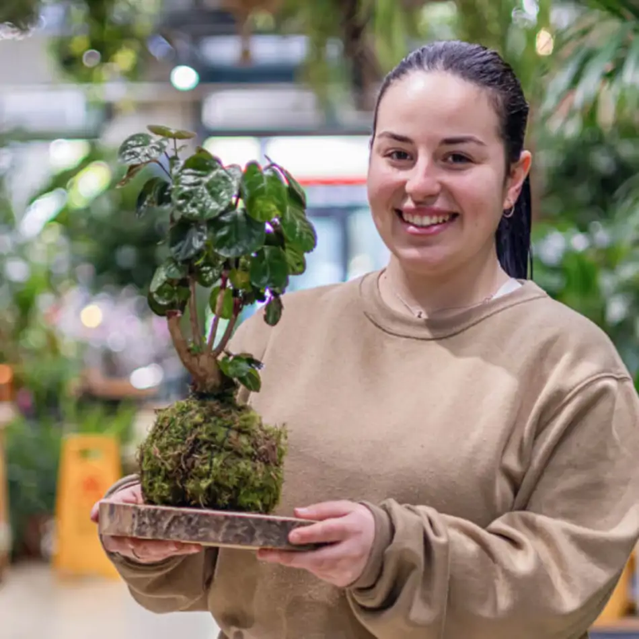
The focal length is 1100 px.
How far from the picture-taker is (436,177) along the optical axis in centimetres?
153

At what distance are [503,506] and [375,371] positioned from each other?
27 centimetres

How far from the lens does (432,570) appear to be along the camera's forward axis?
1.40m

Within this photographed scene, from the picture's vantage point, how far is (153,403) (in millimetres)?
8266

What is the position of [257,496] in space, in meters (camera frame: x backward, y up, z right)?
(-1.46, -0.23, -0.08)

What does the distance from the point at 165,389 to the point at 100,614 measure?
331 cm

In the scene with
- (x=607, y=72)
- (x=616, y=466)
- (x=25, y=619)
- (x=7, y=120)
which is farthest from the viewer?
(x=7, y=120)

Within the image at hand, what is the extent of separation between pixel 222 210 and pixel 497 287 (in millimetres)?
479

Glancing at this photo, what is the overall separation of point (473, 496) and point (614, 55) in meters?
1.95

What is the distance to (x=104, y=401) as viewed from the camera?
8156 mm

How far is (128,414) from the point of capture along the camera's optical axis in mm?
7098

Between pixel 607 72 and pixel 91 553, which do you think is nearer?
pixel 607 72

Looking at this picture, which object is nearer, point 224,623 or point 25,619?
point 224,623

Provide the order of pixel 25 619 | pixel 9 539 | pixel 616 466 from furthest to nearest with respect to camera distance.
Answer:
pixel 9 539
pixel 25 619
pixel 616 466

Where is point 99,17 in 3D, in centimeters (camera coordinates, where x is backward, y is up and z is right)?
(-544, 150, -109)

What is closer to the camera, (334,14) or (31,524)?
(334,14)

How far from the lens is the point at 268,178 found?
4.76 feet

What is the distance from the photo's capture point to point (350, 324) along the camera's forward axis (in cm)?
171

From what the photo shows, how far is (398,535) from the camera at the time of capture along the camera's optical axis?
1.36 m

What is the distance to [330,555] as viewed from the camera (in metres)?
1.32

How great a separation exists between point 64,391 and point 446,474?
6.38m

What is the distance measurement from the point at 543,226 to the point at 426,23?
157cm

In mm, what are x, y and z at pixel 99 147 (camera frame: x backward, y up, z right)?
(-7402, 1157, -1483)
